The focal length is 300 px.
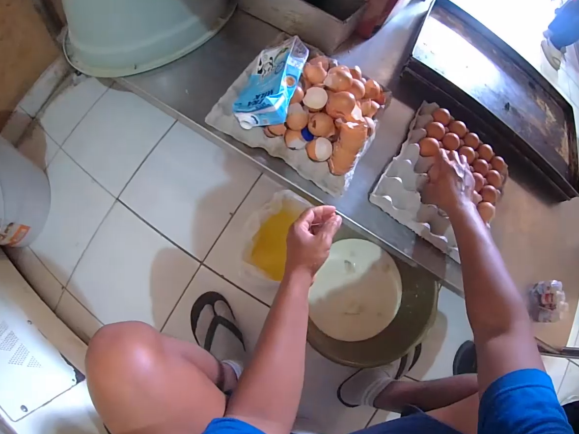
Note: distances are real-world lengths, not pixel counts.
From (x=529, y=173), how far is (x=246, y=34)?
90.7 centimetres

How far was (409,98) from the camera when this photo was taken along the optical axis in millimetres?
702

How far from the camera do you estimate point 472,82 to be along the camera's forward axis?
0.698 metres

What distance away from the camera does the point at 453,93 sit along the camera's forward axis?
2.098 ft

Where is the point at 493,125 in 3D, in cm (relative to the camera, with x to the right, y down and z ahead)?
(54.6, -24.4, 65.0)

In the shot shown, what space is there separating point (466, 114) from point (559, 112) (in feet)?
1.974

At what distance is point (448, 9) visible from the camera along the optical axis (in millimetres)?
760

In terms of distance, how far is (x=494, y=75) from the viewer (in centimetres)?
72.6

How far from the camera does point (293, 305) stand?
424 millimetres

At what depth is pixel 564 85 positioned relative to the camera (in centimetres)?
123.6

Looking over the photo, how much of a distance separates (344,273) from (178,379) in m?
0.541

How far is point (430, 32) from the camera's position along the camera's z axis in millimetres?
712

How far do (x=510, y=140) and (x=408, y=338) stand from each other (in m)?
0.599

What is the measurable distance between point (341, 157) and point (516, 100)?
2.334 feet

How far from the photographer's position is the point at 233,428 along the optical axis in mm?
284

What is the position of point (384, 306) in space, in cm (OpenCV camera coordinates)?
(23.9, 23.3, 72.5)

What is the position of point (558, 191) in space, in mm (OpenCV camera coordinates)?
(817, -70, 648)

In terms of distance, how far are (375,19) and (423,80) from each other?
0.639 feet
